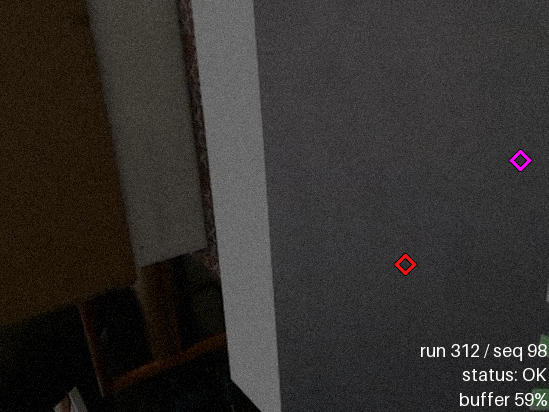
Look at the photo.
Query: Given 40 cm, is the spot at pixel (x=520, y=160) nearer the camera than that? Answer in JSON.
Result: {"estimate": true}
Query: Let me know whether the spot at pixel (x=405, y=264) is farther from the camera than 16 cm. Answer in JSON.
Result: {"estimate": true}
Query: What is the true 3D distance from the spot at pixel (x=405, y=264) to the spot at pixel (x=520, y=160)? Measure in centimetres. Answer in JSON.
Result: {"estimate_cm": 7.6}
